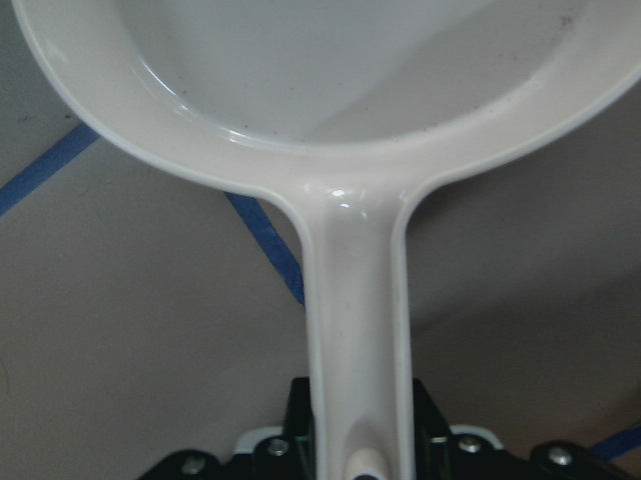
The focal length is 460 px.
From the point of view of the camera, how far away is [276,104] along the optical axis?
182 mm

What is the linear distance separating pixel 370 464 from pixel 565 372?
0.104m

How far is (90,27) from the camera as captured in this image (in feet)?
0.545

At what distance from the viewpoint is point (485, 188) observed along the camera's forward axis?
0.600 ft

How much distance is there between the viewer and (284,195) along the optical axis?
142 mm

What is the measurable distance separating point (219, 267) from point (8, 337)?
0.116m

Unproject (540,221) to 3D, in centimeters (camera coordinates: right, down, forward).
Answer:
(8.4, -0.6, 18.2)

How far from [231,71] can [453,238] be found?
0.110m

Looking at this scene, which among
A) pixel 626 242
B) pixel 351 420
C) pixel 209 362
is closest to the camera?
pixel 351 420

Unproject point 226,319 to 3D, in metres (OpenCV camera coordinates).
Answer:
(-0.045, 0.037, 0.207)

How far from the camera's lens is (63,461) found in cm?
23.2

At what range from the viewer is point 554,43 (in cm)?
16.5

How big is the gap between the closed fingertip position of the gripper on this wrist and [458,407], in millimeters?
61

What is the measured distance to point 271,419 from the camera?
0.694 feet

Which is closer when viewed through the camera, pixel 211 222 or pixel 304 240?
pixel 304 240

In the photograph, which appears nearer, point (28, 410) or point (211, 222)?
point (211, 222)

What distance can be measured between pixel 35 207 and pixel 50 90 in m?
0.053

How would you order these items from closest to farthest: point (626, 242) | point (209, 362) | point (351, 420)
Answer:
point (351, 420), point (626, 242), point (209, 362)

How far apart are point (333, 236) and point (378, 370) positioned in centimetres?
4.1

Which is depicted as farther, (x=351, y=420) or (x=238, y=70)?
(x=238, y=70)

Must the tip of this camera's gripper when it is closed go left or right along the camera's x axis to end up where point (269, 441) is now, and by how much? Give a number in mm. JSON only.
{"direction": "left", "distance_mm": 25}

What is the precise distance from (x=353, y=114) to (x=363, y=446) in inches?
4.63

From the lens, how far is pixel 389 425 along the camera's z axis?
0.440 feet

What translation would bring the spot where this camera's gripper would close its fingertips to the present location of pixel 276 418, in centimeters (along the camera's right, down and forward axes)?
(-3.3, 2.3, 5.2)

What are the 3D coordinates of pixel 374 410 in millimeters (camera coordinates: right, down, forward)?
(14, 50, 134)

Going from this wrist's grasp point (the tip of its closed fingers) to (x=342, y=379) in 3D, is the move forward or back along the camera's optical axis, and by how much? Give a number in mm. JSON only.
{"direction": "back", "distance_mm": 24}

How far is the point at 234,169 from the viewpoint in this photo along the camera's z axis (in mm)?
157
